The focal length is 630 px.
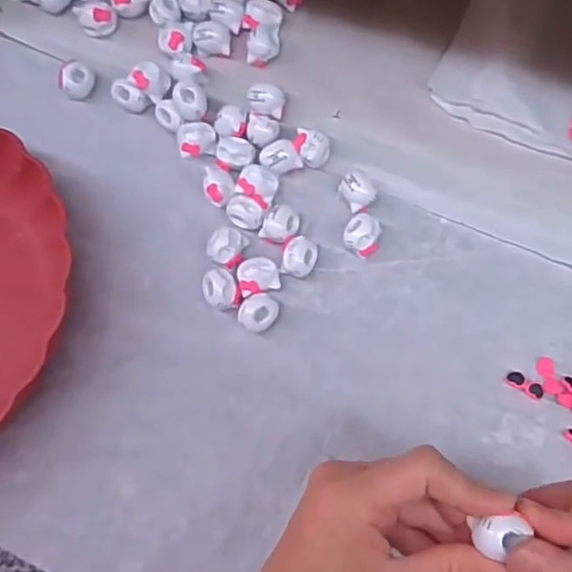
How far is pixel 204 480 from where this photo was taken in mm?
373

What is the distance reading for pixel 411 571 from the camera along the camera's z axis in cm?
24.4

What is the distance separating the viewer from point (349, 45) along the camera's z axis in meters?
0.45

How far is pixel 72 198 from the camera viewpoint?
1.506 ft

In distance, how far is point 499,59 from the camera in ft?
1.36

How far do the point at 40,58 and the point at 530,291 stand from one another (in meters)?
0.39

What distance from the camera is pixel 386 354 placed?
1.253 feet

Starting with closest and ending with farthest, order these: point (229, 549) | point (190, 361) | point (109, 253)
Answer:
point (229, 549) → point (190, 361) → point (109, 253)

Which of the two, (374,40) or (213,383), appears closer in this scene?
(213,383)

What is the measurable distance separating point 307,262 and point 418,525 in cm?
18.0

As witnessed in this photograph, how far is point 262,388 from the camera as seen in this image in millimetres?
384

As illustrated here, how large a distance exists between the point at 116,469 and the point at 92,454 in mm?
18

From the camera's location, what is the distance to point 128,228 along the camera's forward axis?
0.44 metres

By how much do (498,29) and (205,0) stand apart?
20.3 cm

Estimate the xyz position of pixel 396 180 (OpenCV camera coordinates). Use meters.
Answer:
(0.076, -0.070, 0.426)

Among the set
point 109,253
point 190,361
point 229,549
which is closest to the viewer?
point 229,549

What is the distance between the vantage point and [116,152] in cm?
46.9

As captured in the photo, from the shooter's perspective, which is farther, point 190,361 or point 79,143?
point 79,143

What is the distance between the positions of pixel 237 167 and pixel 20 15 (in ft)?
0.69

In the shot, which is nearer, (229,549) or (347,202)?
(229,549)

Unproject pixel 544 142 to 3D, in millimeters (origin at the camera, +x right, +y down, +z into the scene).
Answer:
(168, -92, 398)

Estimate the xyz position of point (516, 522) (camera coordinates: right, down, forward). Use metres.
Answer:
(0.095, 0.097, 0.247)

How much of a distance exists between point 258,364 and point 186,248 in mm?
94
